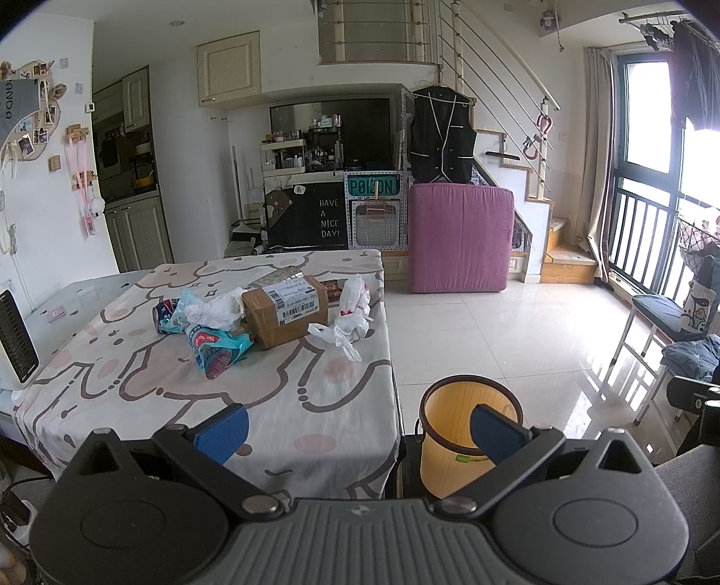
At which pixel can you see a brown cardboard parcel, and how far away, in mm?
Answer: (285, 312), 511 mm
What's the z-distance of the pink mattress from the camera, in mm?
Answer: 2120 mm
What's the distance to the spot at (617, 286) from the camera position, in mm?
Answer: 2262 mm
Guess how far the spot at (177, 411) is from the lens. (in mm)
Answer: 410 mm
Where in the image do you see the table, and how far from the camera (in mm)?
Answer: (279, 387), 452 mm
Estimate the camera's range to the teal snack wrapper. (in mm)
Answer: 460 mm
